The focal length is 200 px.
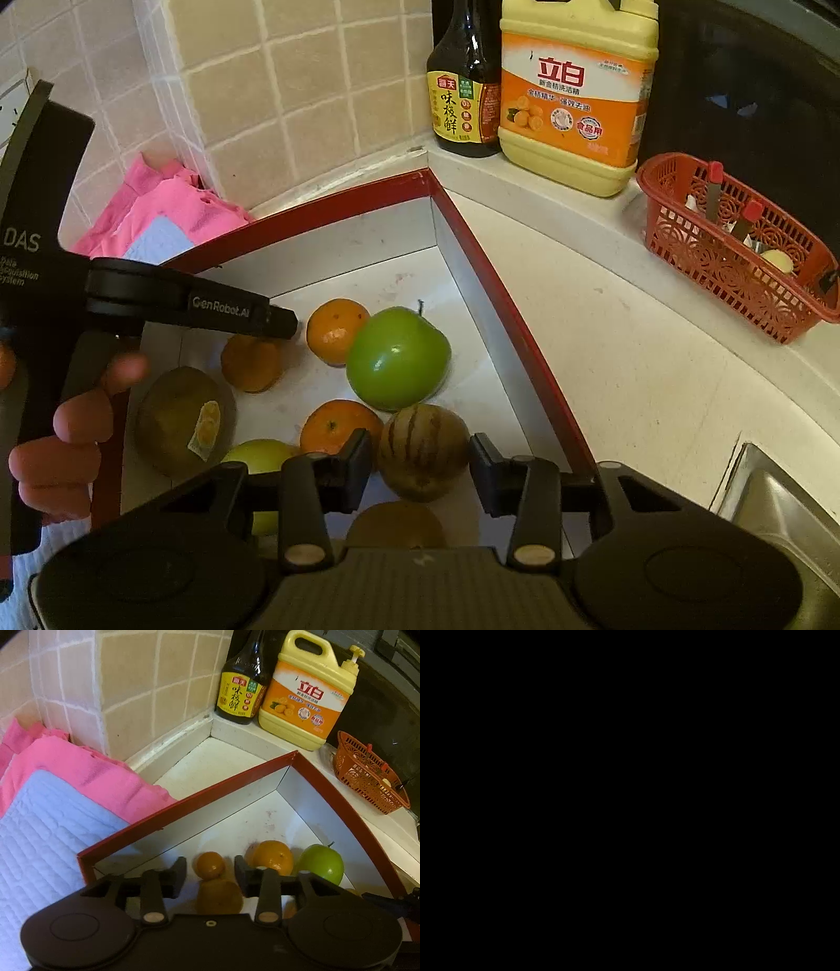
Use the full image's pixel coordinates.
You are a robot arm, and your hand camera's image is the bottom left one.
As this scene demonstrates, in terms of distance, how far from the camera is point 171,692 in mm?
218

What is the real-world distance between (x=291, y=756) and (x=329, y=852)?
0.105 metres

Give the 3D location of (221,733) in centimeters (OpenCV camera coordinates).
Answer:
(2.2, -16.1, 37.0)

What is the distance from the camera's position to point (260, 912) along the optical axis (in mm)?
63

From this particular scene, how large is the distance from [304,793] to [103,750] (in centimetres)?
22.5

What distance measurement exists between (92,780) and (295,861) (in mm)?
231

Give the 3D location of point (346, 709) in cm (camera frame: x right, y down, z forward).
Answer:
(28.2, -21.4, 29.1)

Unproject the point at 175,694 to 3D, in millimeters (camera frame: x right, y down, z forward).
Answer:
(-48, -162, 230)

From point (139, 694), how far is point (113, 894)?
196 mm

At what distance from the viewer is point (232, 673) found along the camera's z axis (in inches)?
10.94

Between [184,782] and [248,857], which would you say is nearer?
[248,857]

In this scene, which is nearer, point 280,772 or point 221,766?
point 280,772

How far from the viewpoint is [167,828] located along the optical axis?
14.9 cm

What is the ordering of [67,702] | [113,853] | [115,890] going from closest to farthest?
[115,890] → [113,853] → [67,702]

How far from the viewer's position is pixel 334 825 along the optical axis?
18.3 cm

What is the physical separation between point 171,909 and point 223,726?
13.11 inches

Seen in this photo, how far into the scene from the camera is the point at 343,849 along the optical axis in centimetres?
18.0

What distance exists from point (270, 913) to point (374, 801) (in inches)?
15.21

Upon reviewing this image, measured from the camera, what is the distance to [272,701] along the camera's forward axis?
0.303 metres

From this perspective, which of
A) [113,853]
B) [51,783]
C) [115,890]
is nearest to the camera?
[115,890]

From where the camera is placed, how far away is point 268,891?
7.8 cm

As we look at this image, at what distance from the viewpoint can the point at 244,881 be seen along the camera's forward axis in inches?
4.22

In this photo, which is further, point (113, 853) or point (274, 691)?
point (274, 691)
